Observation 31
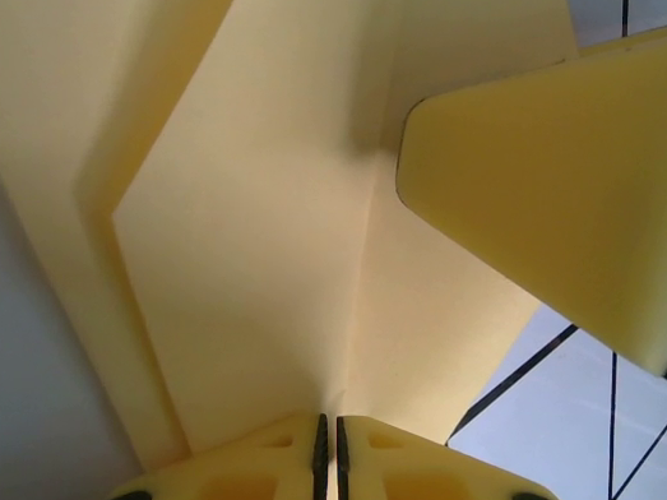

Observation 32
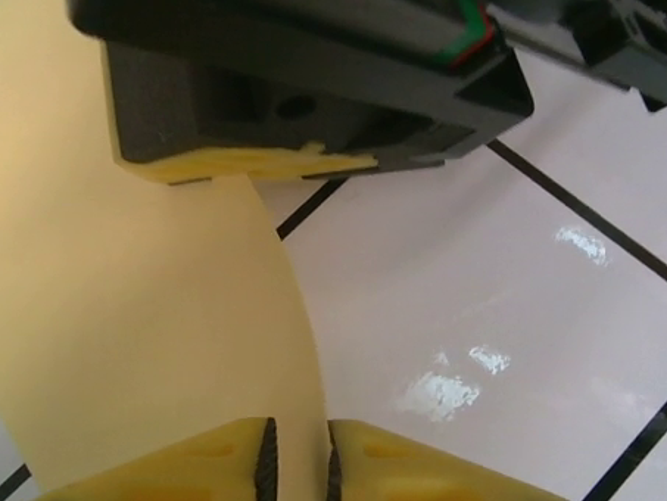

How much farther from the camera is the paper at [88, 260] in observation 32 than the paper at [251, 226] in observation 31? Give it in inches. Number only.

3.4

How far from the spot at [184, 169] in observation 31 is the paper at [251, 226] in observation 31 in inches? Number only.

0.6

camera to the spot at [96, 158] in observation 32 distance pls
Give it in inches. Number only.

7.0

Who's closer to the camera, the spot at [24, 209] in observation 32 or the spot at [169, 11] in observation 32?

spot at [169, 11] in observation 32

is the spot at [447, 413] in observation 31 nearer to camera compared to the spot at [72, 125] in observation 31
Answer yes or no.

no

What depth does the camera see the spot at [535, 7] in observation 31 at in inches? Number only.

4.7

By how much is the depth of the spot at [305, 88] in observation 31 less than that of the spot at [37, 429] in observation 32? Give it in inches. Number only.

2.7

